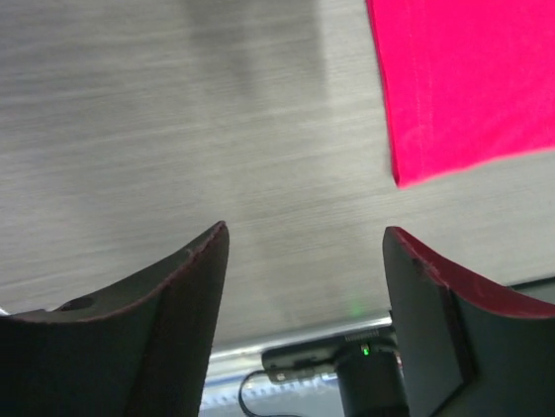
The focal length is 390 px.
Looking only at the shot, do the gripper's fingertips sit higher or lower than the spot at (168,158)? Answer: lower
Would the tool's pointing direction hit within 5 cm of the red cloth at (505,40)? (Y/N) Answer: N
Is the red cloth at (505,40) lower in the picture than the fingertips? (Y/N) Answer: N
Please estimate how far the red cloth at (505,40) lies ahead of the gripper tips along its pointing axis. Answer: 8.4 cm
